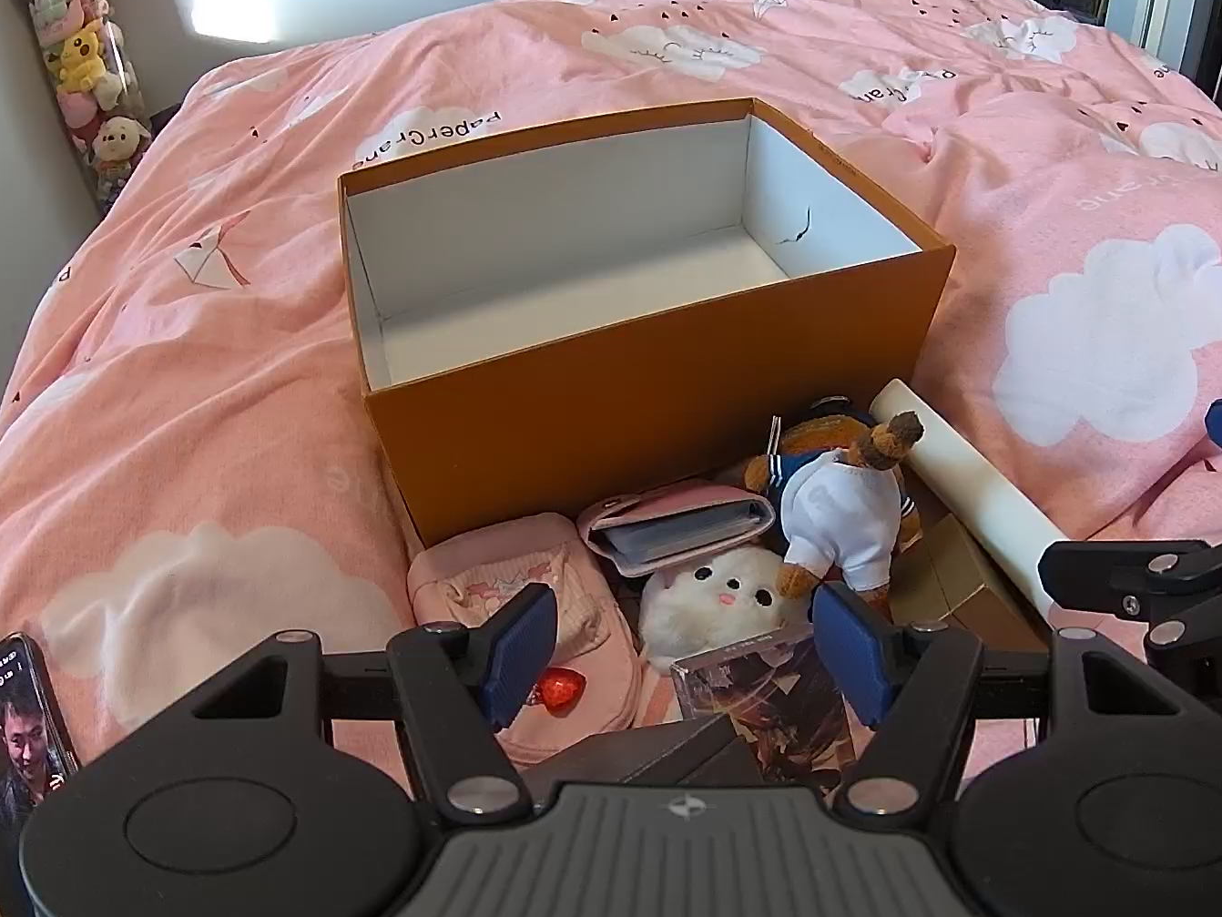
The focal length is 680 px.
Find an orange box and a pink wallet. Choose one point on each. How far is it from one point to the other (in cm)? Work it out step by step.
Orange box: pixel (751, 293), depth ~ 28.9 cm
Pink wallet: pixel (690, 519), depth ~ 28.8 cm
Difference in the image plane ~ 10.1 cm
Depth difference = 28.9 - 28.8 = 0.1 cm
Distance = sqrt(difference in the image plane**2 + depth difference**2) = sqrt(10.1**2 + 0.1**2) = 10.1 cm
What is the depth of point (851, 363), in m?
0.352
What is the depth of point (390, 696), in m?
0.088
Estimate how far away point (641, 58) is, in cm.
76.4
